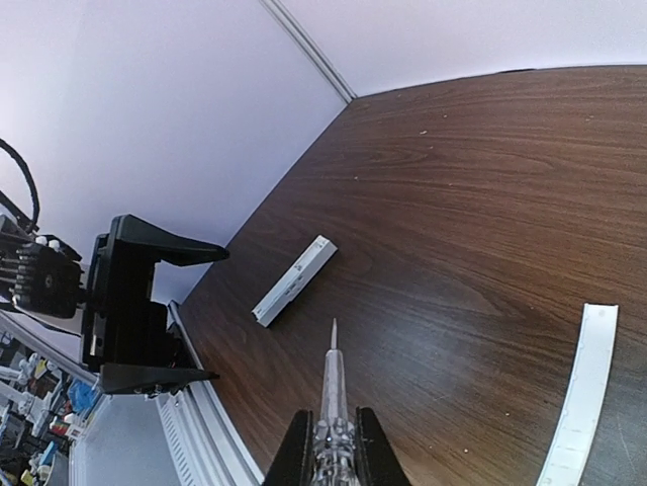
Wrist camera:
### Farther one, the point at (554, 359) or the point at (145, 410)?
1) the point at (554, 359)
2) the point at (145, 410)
2) the point at (145, 410)

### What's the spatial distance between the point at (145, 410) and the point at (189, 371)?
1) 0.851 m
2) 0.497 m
2) 0.497 m

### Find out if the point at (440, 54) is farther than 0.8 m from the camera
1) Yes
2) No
2) No

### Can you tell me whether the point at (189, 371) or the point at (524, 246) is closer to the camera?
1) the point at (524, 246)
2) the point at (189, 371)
2) the point at (189, 371)

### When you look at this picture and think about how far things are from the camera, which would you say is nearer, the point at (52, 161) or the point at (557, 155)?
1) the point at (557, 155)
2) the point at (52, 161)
1) the point at (557, 155)

